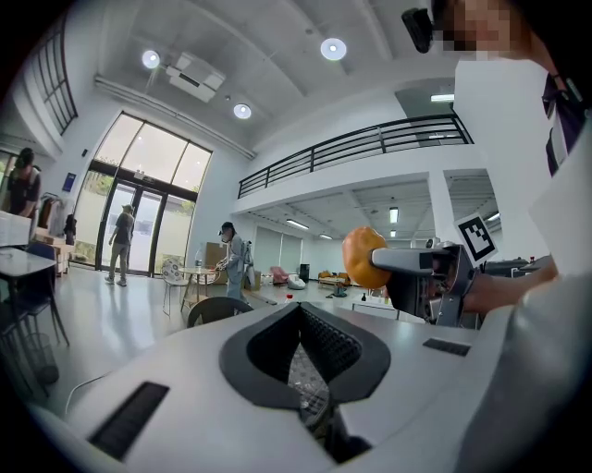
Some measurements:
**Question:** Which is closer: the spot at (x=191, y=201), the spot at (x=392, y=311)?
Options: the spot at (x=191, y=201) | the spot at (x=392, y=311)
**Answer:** the spot at (x=392, y=311)

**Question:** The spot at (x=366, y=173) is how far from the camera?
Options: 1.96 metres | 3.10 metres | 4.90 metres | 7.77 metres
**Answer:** 1.96 metres

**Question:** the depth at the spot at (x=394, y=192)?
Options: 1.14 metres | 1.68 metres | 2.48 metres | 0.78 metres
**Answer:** 2.48 metres

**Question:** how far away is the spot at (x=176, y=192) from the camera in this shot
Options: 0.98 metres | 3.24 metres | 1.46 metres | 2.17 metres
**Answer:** 3.24 metres

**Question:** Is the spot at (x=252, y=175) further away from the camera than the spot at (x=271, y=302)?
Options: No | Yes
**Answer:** Yes

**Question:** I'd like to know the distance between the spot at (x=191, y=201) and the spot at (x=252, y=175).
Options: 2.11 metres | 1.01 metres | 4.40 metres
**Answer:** 2.11 metres

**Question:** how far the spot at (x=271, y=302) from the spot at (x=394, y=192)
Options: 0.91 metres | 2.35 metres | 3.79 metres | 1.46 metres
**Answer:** 3.79 metres

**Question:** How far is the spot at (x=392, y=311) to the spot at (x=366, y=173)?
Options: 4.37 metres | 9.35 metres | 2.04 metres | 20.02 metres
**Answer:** 2.04 metres

